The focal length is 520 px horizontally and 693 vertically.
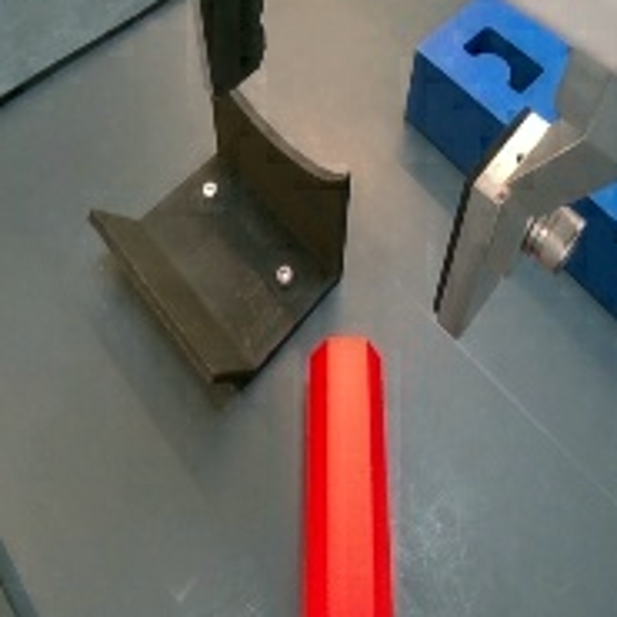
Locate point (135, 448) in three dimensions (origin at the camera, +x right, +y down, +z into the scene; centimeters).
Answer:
(-9.7, 5.9, 29.5)

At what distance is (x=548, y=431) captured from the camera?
302mm

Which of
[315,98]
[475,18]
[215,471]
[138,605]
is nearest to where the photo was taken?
[138,605]

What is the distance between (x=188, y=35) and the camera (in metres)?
0.444

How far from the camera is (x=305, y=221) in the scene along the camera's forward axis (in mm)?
331

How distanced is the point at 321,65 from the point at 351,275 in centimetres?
16.3

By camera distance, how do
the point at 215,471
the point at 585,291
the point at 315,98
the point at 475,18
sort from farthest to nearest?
the point at 315,98, the point at 475,18, the point at 585,291, the point at 215,471

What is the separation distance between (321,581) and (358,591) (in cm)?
1.6

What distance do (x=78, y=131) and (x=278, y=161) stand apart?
0.178m

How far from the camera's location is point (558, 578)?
27.0cm

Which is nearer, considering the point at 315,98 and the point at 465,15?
the point at 465,15

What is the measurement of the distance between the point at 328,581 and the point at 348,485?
1.33 inches

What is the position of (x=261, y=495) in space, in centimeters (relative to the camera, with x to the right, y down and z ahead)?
(-2.5, 7.5, 28.6)

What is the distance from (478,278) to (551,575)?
20.1 centimetres

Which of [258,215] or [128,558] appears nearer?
[128,558]

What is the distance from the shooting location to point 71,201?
0.366 meters

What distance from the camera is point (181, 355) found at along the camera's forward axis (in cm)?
31.9

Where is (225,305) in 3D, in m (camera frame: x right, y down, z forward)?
(-0.052, -0.002, 0.326)

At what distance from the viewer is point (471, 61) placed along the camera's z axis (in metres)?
0.359

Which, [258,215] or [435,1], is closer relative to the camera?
[258,215]

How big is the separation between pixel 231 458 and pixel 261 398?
31mm

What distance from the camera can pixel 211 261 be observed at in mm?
339

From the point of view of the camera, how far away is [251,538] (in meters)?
0.276
